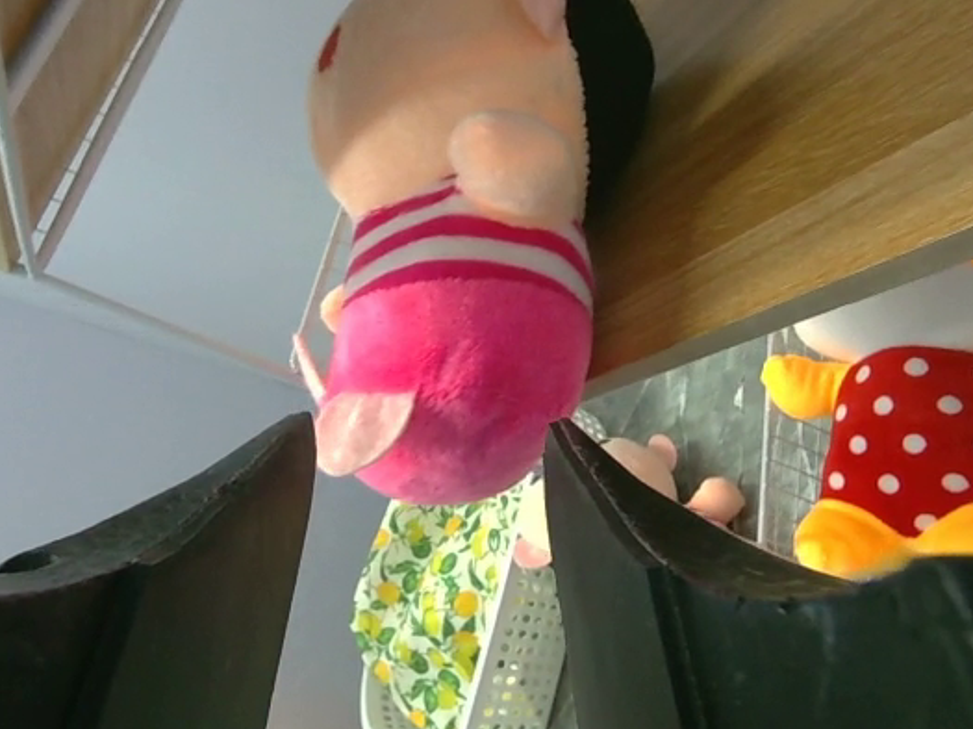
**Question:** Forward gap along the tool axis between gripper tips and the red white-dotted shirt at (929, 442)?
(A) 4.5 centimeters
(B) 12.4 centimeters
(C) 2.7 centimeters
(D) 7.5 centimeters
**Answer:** (D)

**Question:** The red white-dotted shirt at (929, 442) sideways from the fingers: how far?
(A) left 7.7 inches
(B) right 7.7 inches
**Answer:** (B)

